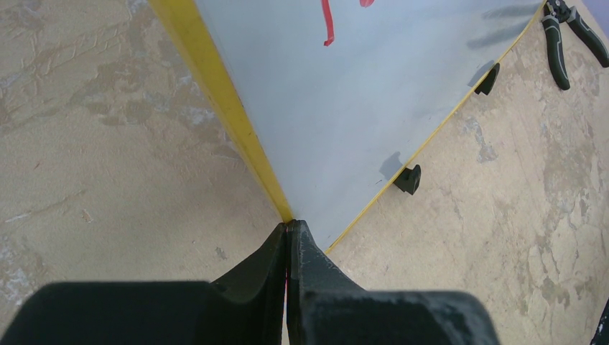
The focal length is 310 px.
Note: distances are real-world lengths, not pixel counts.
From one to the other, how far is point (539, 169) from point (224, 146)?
371mm

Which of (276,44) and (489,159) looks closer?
(276,44)

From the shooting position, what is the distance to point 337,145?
13.2 centimetres

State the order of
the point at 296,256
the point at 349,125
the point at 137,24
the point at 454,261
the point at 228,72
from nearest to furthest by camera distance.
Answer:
1. the point at 228,72
2. the point at 296,256
3. the point at 349,125
4. the point at 137,24
5. the point at 454,261

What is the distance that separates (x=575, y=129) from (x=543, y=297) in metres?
0.233

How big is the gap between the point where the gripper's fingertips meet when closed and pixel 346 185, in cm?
4.3

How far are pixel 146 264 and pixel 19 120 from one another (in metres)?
0.127

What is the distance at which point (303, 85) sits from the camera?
87 millimetres

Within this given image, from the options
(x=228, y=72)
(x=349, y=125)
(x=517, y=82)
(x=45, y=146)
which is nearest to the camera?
(x=228, y=72)

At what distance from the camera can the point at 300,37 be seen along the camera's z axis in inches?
2.96

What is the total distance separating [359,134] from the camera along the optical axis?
143mm

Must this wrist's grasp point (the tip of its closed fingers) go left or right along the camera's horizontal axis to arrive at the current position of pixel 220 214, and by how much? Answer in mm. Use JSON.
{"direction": "left", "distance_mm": 60}

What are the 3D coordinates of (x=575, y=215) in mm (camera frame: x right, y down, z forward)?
(333, 51, 381)

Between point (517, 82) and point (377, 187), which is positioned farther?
point (517, 82)

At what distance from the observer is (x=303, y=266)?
0.303 feet

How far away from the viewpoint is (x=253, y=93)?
0.243ft

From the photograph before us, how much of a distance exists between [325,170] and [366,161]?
47mm

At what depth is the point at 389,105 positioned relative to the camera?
153mm

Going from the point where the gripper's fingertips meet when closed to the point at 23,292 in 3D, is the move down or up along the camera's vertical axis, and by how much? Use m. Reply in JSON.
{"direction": "down", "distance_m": 0.048}

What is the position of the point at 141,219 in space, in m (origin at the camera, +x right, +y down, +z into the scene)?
(-0.119, 0.031, 0.217)

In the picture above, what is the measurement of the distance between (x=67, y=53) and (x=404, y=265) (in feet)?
1.047

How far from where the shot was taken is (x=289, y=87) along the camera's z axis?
0.083 m

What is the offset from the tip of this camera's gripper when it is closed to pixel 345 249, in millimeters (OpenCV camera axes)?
(39, 39, 118)

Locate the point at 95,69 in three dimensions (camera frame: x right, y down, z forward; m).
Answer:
(-0.156, -0.077, 0.223)

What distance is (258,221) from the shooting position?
0.245 m

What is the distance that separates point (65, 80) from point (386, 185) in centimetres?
25.1

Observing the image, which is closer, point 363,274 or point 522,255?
point 363,274
